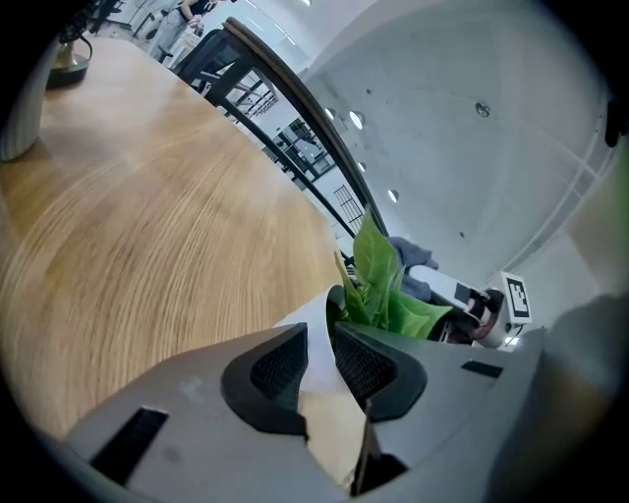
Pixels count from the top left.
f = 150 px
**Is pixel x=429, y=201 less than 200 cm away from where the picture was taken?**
Nope.

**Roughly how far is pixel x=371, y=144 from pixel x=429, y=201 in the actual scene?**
326.3 cm.

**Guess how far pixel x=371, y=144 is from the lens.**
512.6 cm.

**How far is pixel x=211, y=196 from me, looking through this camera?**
18.1 cm.

